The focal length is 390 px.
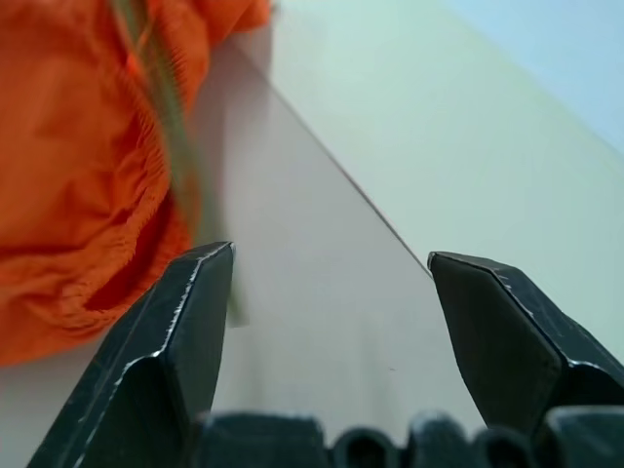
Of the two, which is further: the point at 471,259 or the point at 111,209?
the point at 111,209

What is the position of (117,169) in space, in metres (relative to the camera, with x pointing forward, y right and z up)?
(0.178, -0.089, 0.030)

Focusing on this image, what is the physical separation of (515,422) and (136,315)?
6.7 cm

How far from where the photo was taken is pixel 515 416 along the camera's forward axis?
2.60 inches

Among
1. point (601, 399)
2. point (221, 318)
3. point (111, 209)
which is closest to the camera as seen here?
point (601, 399)

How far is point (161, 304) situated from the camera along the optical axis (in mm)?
64

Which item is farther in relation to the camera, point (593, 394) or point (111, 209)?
point (111, 209)

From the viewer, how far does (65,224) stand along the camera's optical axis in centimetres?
16.4

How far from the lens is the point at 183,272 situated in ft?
0.234

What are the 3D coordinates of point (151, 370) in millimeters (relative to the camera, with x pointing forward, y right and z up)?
(57, -23, -20)

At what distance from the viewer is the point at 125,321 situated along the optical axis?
0.062 meters

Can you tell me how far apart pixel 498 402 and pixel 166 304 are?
0.204 feet

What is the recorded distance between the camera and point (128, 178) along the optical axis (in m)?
0.175

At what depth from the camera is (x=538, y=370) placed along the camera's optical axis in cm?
6.1

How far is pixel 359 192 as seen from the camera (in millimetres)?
239

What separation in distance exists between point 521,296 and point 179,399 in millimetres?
60

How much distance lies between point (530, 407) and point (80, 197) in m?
0.181

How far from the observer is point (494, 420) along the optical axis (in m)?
0.072

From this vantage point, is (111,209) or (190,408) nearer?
(190,408)

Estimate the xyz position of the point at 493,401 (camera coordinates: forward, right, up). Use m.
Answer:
(0.072, 0.035, -0.032)

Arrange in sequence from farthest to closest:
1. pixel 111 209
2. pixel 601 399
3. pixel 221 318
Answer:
pixel 111 209
pixel 221 318
pixel 601 399
